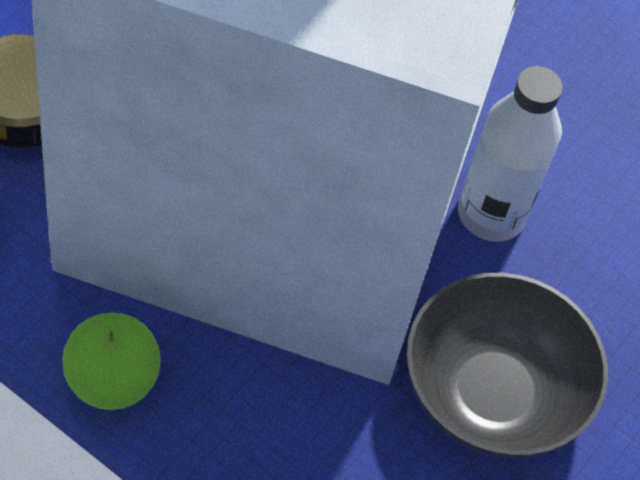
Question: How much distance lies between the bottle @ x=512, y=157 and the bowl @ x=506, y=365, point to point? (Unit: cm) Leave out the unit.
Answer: 14.8

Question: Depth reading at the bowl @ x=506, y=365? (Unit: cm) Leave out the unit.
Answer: 110.5

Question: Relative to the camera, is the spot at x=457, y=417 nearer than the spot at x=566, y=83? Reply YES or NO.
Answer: YES

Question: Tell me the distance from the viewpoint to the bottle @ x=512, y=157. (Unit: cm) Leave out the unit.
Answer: 107.3

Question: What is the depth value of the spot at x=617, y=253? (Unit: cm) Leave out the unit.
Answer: 116.9

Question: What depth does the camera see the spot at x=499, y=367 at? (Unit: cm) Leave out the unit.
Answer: 110.4

